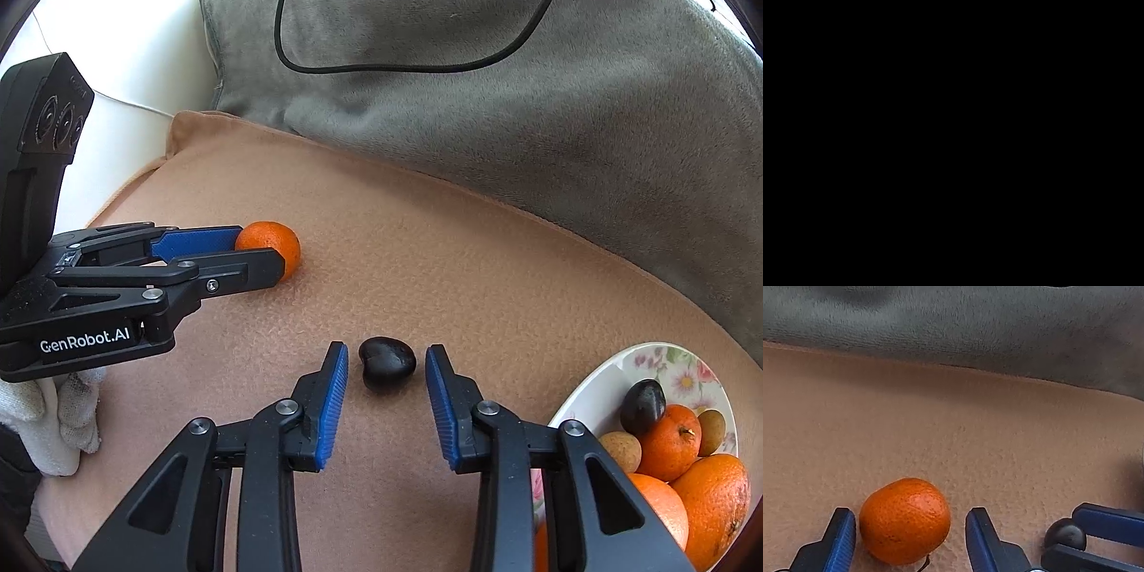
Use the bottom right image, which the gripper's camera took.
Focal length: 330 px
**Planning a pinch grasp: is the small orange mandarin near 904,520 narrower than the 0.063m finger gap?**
yep

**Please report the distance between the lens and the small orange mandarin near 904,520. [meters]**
approximately 0.114m

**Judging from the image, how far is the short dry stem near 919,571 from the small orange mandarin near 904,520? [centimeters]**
approximately 2.9cm

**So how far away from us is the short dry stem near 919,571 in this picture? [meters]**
approximately 0.126m

